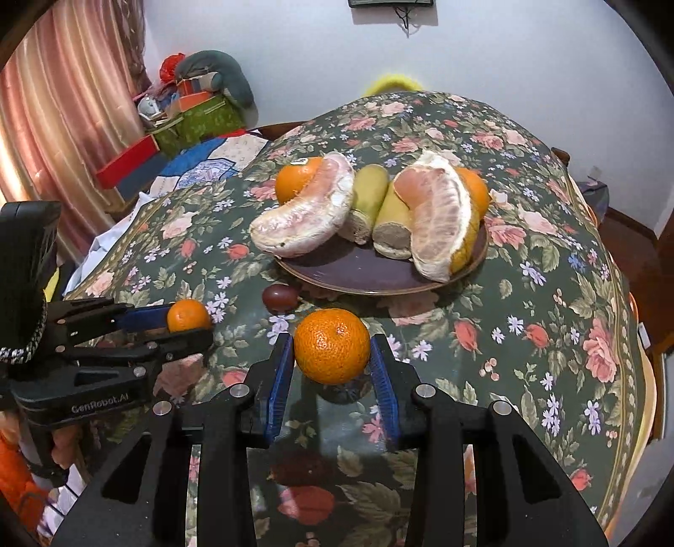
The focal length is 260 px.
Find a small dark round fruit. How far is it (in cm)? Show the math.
Position in the image: (282, 298)
Edge pixels: (262, 298), (298, 298)
Apparent size = 298 − 262 = 36 px
Real size ≈ 2.7 cm
Depth = focal length × real size / apparent size = 260 × 2.7 / 36 = 19.5 cm
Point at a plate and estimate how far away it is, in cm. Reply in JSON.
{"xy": [342, 266], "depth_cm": 19.7}
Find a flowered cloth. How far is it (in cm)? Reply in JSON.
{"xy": [539, 333], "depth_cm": 14.0}
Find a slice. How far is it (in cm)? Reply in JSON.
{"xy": [445, 219], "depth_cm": 15.0}
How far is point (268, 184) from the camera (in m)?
0.319
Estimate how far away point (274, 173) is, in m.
0.330
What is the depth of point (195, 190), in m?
0.350
